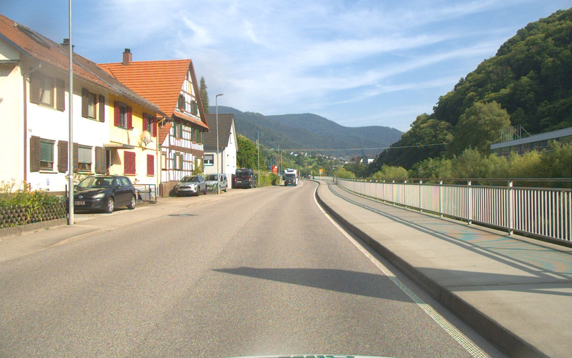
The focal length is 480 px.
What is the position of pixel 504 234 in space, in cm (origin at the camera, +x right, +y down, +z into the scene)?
(480, 125, 1080)

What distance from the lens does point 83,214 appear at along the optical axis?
61.5 feet

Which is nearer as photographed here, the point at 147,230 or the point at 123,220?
the point at 147,230

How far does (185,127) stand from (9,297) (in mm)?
36435

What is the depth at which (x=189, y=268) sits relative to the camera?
8288 millimetres

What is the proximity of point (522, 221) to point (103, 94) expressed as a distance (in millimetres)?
21500

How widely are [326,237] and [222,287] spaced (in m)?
6.14

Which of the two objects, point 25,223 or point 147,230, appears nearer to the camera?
point 25,223

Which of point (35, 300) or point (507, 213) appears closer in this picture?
point (35, 300)

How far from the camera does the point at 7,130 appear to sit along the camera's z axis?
18121mm

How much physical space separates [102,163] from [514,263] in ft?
71.1

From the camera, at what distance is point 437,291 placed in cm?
638

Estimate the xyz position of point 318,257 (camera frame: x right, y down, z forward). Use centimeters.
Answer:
(54, 154, 953)

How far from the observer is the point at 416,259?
26.7 feet

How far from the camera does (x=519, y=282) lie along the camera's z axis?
617 centimetres

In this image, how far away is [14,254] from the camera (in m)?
9.56

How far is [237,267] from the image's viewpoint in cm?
846

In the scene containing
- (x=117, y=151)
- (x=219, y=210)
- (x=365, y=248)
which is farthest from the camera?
(x=117, y=151)

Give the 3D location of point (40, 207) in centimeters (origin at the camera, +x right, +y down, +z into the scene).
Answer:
(-674, 80, 1294)

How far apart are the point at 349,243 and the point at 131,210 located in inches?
522

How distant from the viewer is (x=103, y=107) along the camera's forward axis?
25017mm

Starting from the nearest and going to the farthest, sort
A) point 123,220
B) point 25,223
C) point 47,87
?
point 25,223, point 123,220, point 47,87

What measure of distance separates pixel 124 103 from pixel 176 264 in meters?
21.5
